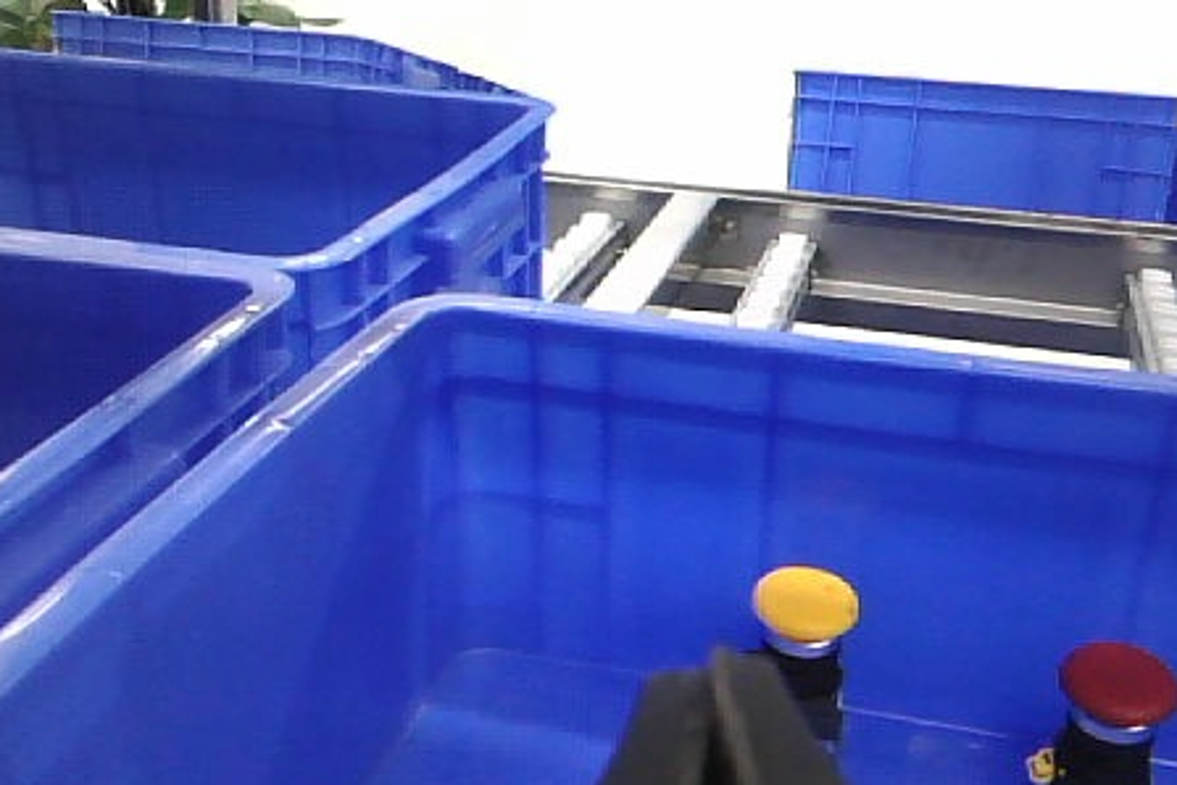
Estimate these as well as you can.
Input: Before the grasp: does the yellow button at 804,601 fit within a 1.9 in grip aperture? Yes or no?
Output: yes
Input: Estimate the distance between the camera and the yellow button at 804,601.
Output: Estimated at 17 in.
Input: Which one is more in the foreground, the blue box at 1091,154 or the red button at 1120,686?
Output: The red button, it seems.
